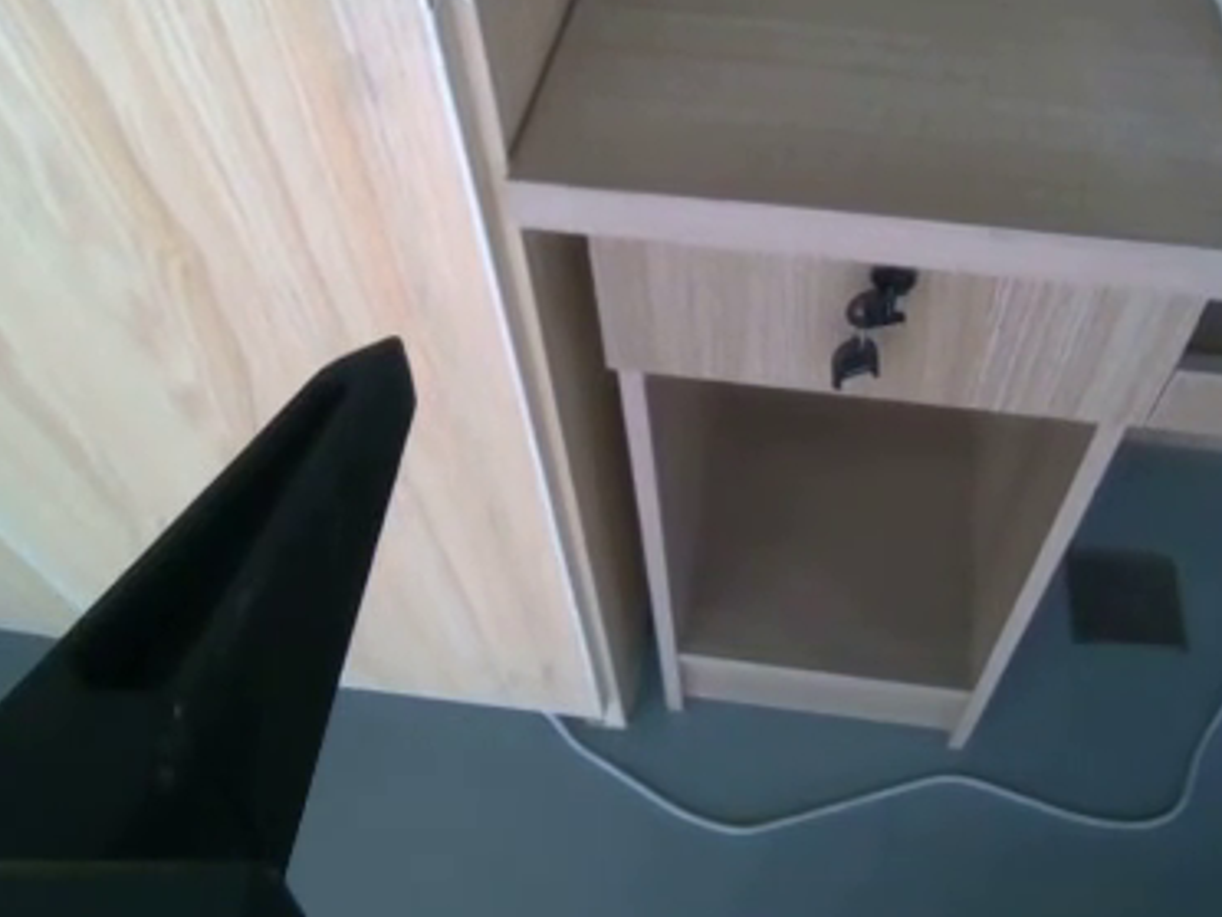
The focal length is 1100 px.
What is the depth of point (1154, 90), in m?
0.500
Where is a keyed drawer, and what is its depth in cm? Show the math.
Location: (1023, 346)
Edges: (603, 306), (1175, 361)
Span in the image = √((1175 − 603)² + (361 − 306)²) = 575 px
Actual span ≈ 27.3 cm
Distance from the camera = focal length × actual span / span in the image = 1100 × 27.3 / 575 = 52.2 cm
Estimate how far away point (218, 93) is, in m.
0.422
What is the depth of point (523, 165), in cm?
45.9
